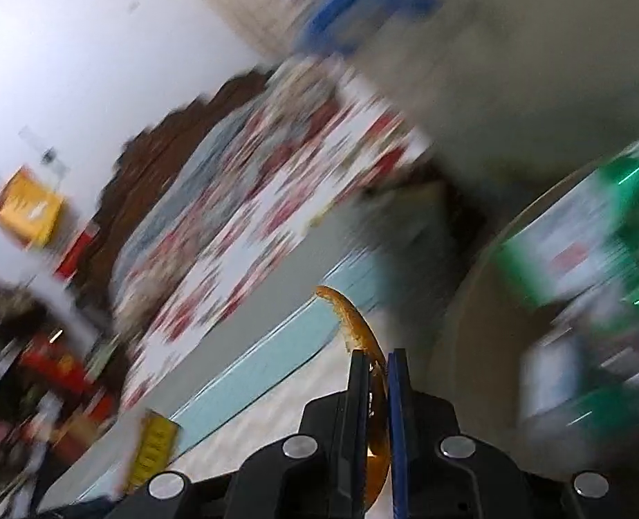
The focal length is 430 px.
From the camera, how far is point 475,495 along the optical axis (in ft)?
0.200

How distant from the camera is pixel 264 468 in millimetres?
72

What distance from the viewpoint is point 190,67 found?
7.435 feet

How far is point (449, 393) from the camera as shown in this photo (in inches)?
7.93

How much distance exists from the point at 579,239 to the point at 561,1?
0.140 m

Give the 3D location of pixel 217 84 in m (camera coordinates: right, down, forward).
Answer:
(-0.625, -1.025, 2.334)

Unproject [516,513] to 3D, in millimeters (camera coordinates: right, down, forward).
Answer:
(30, 41, 55)

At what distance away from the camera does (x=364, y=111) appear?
112.1 centimetres

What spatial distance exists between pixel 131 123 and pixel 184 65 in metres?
0.458

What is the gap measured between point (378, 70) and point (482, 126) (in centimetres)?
12.6

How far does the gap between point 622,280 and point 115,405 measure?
2.399 metres

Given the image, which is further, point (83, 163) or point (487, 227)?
point (83, 163)

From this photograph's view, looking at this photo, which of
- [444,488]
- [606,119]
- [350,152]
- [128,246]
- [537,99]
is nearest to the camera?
[444,488]

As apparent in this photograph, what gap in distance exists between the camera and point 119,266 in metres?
2.161

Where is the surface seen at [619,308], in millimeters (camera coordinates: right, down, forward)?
(127, 21, 149)

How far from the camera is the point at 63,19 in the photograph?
1.942 metres

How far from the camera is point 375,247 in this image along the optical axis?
15.28 inches

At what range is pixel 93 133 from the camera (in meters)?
2.171

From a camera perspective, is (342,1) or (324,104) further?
(324,104)

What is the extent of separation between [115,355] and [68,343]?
58.6cm

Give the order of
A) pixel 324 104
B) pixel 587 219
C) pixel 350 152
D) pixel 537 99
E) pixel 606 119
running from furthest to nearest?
pixel 324 104 → pixel 350 152 → pixel 537 99 → pixel 606 119 → pixel 587 219

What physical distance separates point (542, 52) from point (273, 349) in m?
0.321

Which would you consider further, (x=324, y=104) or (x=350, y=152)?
(x=324, y=104)
